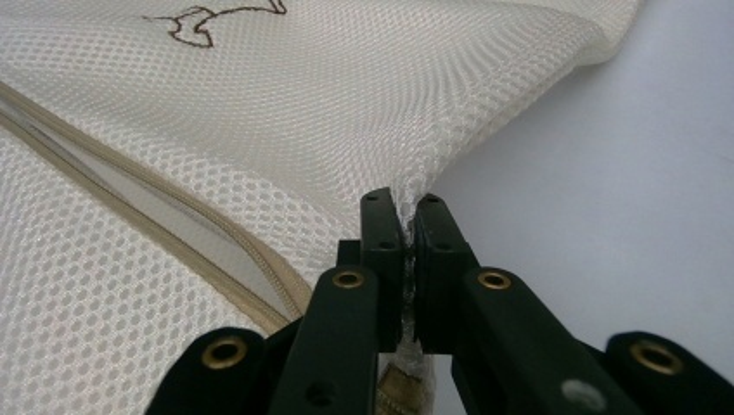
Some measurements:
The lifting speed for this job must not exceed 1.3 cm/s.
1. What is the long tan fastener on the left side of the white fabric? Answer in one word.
Zipper
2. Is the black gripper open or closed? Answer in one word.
Closed
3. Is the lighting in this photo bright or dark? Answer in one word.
Bright
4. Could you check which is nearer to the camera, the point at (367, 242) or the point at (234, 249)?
the point at (367, 242)
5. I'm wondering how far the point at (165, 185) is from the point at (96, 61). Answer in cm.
11.6 centimeters
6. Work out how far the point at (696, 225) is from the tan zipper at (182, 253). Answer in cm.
21.3 centimeters
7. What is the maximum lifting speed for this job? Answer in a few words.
1.3 cm/s
